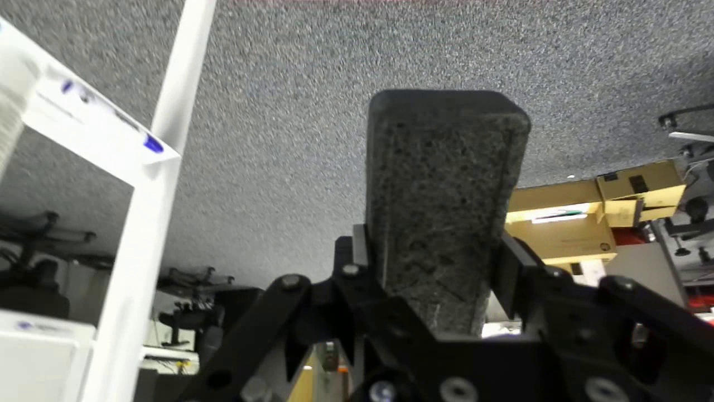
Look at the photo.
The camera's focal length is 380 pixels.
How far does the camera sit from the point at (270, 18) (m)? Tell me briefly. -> Depth: 1.22 meters.
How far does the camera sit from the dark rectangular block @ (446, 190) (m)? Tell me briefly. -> Depth: 0.14 meters.
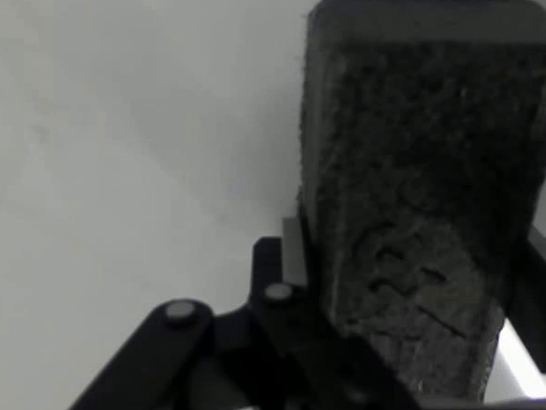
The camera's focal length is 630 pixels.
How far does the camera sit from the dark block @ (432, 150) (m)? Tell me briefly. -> Depth: 0.15 meters.
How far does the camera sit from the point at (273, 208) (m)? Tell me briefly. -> Depth: 0.21 meters.
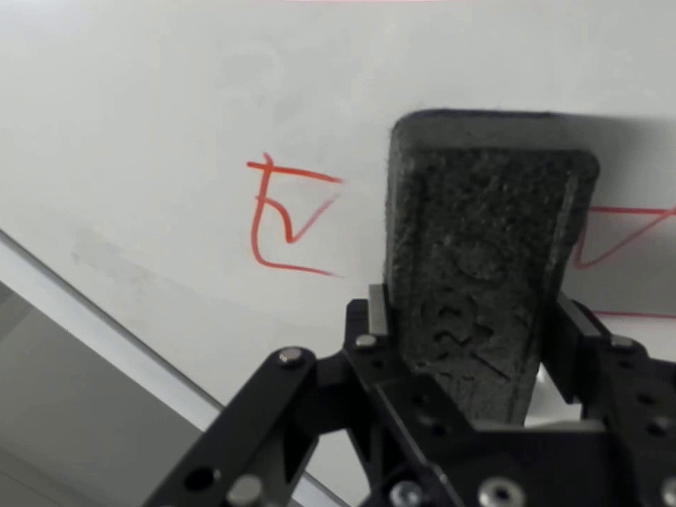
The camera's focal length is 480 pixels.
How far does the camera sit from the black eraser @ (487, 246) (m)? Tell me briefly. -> Depth: 0.13 meters.
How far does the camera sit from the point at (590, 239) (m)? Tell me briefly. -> Depth: 0.16 meters.
